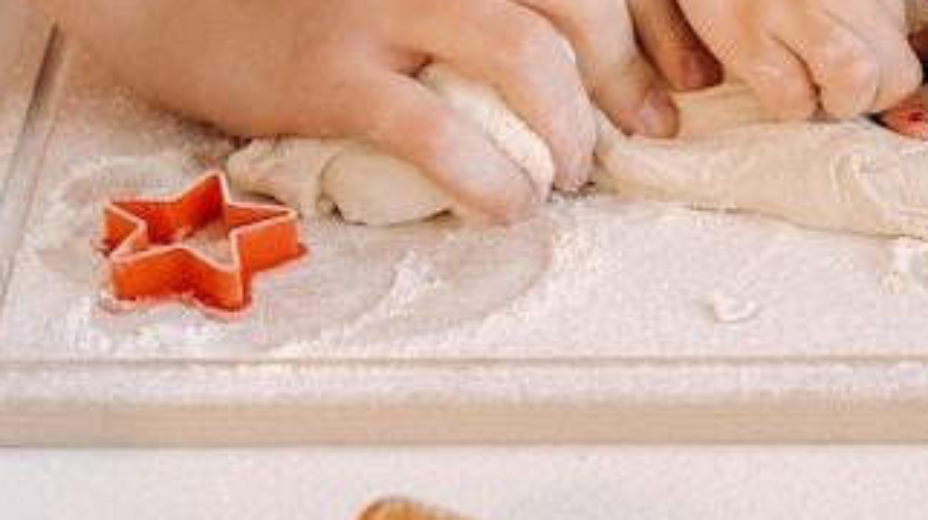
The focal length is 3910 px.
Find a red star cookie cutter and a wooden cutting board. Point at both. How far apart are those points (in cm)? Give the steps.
Red star cookie cutter: pixel (195, 267), depth ≈ 107.8 cm
Wooden cutting board: pixel (640, 316), depth ≈ 106.5 cm
Offset in the image plane ≈ 12.4 cm
Depth offset = 107.8 - 106.5 = 1.3 cm
Total distance = sqrt(offset in the image plane^2 + depth offset^2) = sqrt(12.4^2 + 1.3^2) = 12.5 cm
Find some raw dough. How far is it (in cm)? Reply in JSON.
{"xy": [854, 163], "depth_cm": 110.2}
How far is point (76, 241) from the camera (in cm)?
110.3
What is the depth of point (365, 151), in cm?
110.7
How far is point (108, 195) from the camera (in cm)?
112.6
